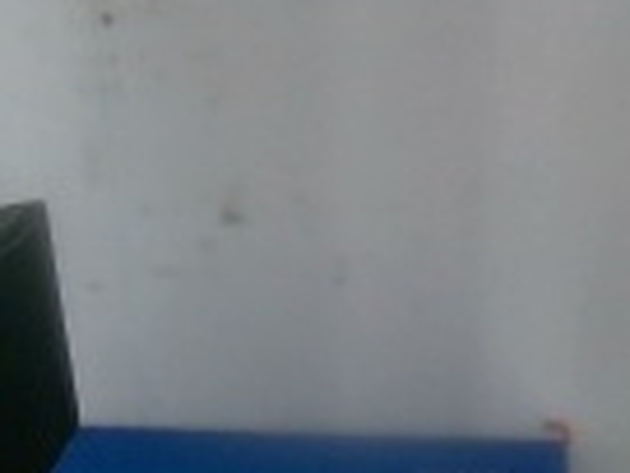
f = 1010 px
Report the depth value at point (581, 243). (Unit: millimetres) 327 mm, roughly.
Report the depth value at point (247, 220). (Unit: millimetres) 351 mm, roughly.
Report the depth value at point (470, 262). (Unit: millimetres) 338 mm, roughly.
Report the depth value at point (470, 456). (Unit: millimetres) 345 mm, roughly.
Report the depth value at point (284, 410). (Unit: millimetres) 371 mm, roughly.
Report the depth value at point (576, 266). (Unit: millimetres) 330 mm, roughly.
